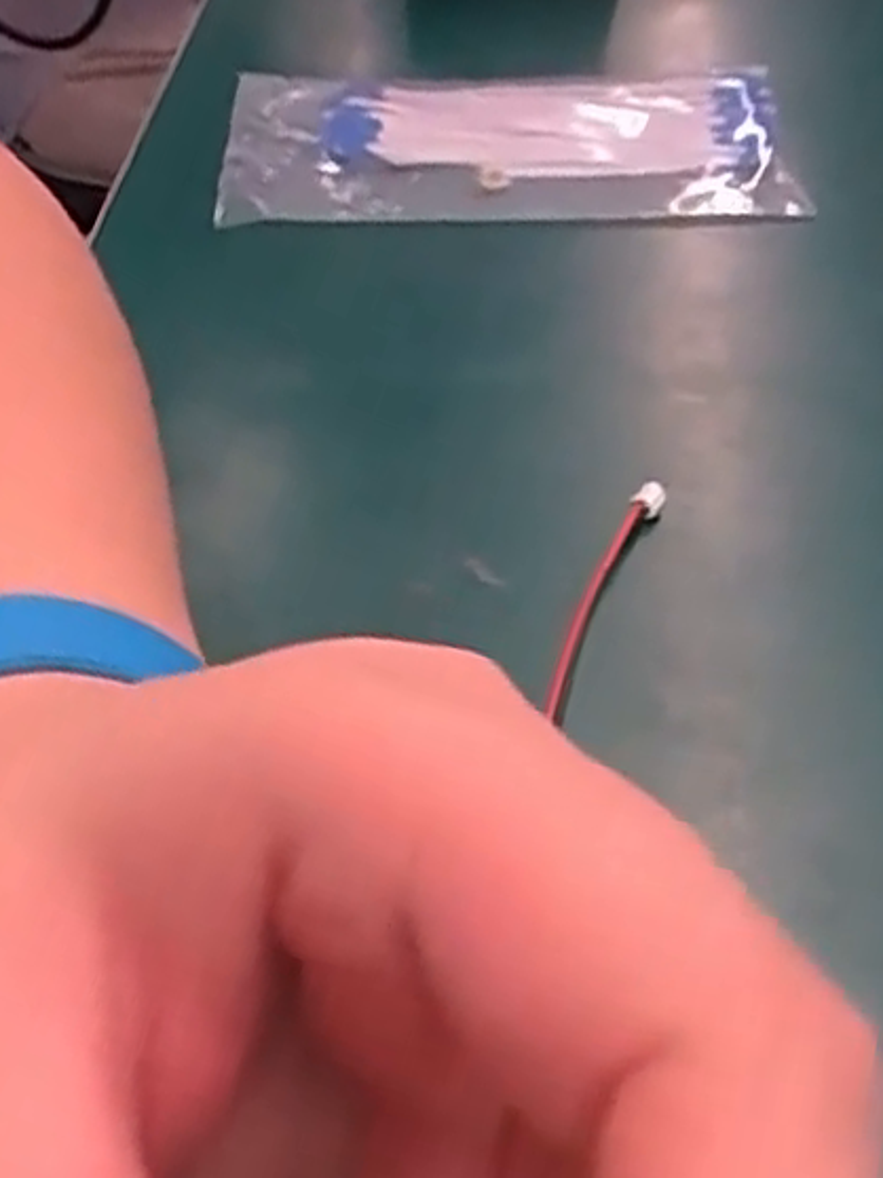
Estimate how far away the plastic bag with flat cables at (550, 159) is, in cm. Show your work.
Edge pixels: (222, 155), (777, 148)
True size ≈ 16.3 cm
Apparent size = sqrt((777 - 222)^2 + (155 - 148)^2) = 555 px
Focal length ≈ 1390 px
Depth = focal length * true size / apparent size = 1390 * 16.3 / 555 = 40.8 cm
